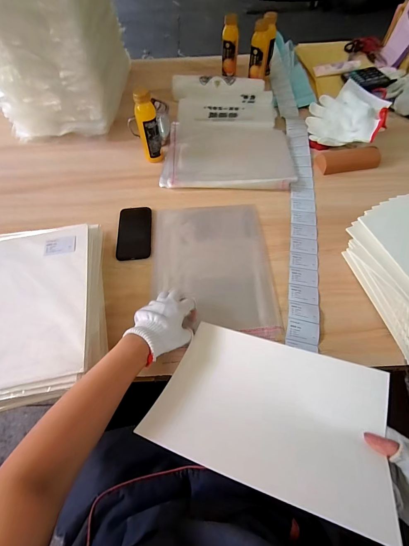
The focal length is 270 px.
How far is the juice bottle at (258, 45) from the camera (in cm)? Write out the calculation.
Edges: (262, 18), (256, 79)
Real size parallel to the image plane ≈ 19.6 cm
Size in the image = √((262 - 256)² + (79 - 18)²) = 61 px
Depth = focal length · real size / size in the image = 270 · 19.6 / 61 = 86.8 cm
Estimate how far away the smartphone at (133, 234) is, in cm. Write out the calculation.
Edges: (134, 208), (133, 260)
Real size parallel to the image plane ≈ 12.6 cm
Size in the image = √((134 - 133)² + (260 - 208)²) = 52 px
Depth = focal length · real size / size in the image = 270 · 12.6 / 52 = 65.4 cm
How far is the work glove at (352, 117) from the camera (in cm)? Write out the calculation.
Edges: (308, 107), (389, 107)
Real size parallel to the image plane ≈ 22.1 cm
Size in the image = 389 - 308 = 81 px
Depth = focal length · real size / size in the image = 270 · 22.1 / 81 = 73.7 cm
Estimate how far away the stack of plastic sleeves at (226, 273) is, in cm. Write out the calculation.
Edges: (229, 205), (230, 329)
Real size parallel to the image plane ≈ 26.6 cm
Size in the image = √((230 - 229)² + (329 - 205)²) = 124 px
Depth = focal length · real size / size in the image = 270 · 26.6 / 124 = 57.9 cm
